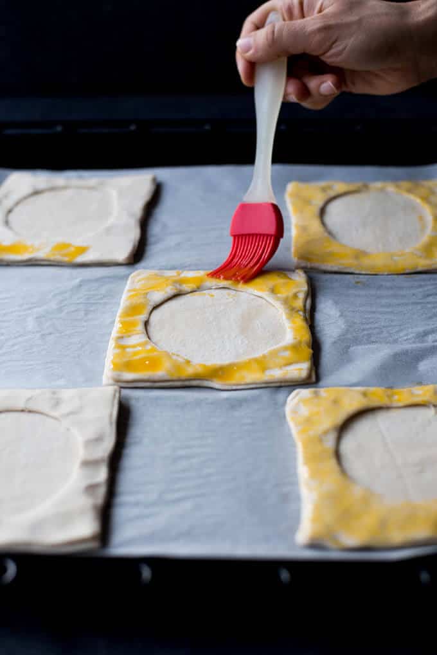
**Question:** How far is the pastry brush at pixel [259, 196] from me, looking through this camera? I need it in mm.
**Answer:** 699

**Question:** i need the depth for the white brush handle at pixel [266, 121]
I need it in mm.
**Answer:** 684

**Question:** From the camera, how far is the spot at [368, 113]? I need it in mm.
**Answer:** 853

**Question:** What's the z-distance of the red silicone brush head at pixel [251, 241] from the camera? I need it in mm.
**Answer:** 690

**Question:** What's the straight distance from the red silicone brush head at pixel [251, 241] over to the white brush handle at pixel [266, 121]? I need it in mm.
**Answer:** 71

